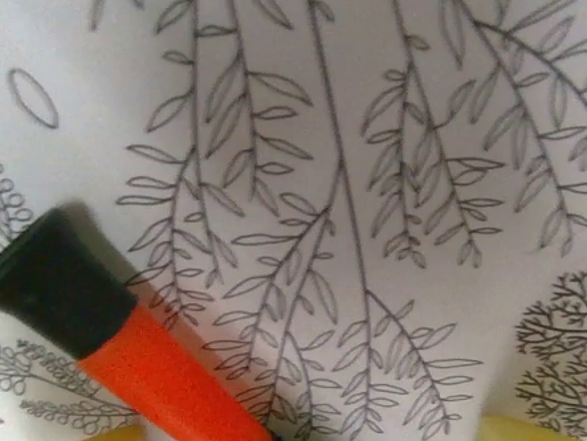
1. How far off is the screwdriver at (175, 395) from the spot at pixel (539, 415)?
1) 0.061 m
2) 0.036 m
1)
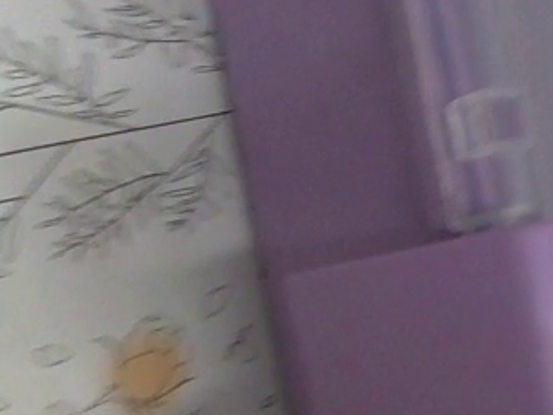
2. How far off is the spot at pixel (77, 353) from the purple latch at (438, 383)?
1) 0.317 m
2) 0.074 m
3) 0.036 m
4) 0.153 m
2)
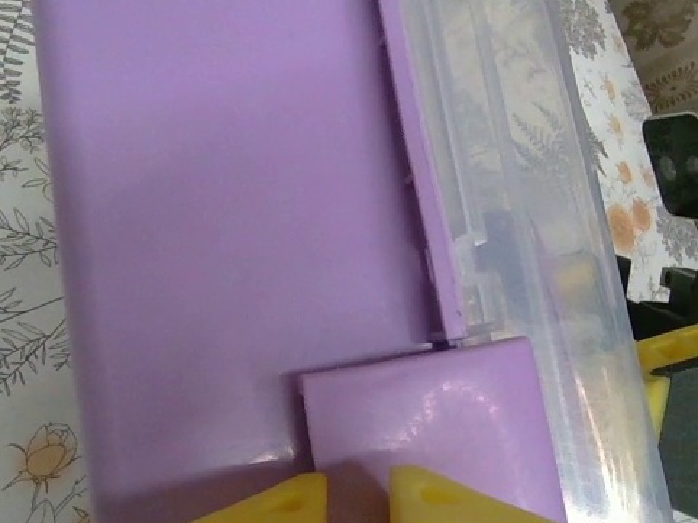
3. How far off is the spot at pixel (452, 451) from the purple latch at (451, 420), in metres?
0.005 m
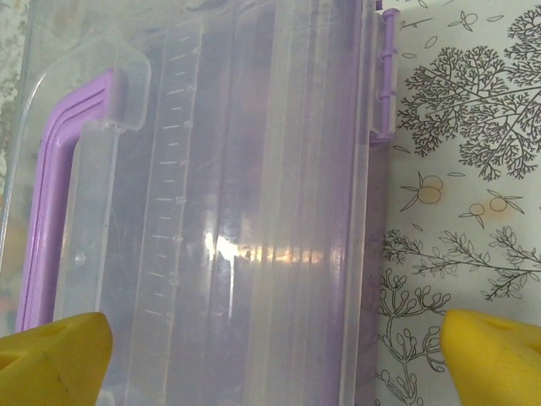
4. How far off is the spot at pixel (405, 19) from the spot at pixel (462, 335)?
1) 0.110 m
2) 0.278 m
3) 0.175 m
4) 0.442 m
3)
